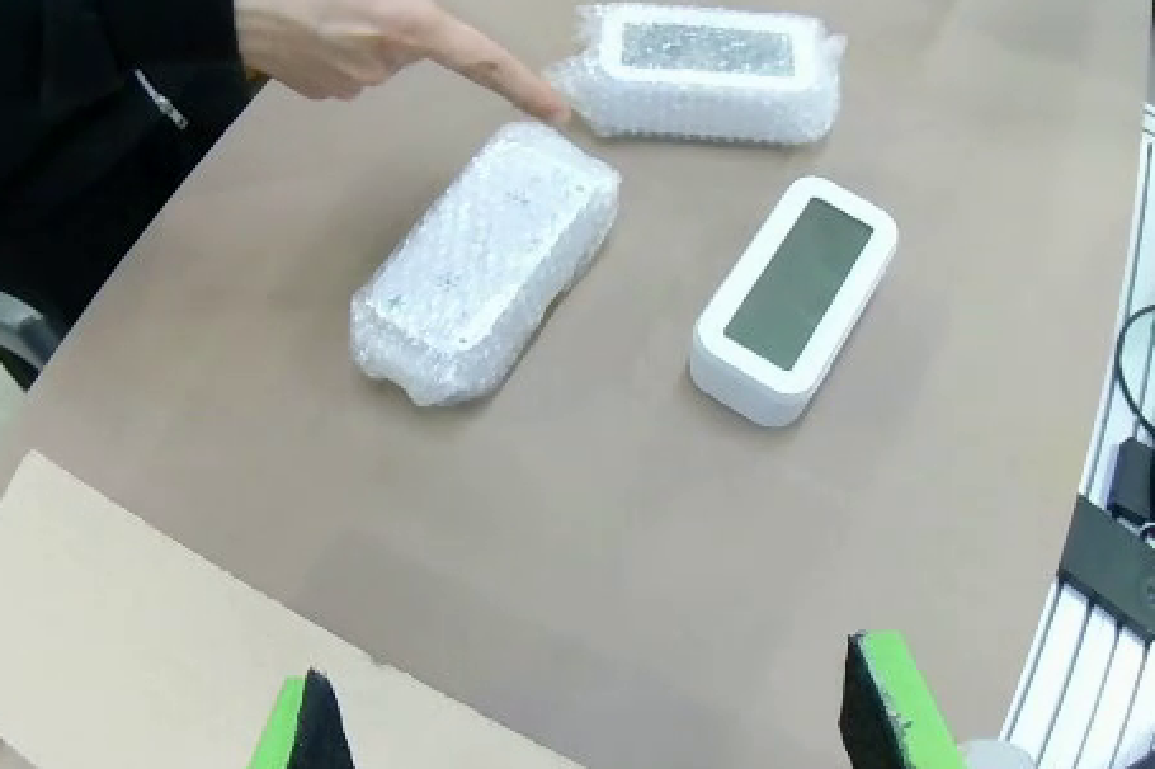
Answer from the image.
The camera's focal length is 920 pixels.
* **the whitish bubble-wrapped block at x=445, y=318 - width:** 8.4 centimeters
* **range the whitish bubble-wrapped block at x=445, y=318 to the cardboard box at x=90, y=686:** 25.1 centimeters
* **viewer distance to the whitish bubble-wrapped block at x=445, y=318:** 47.1 centimeters
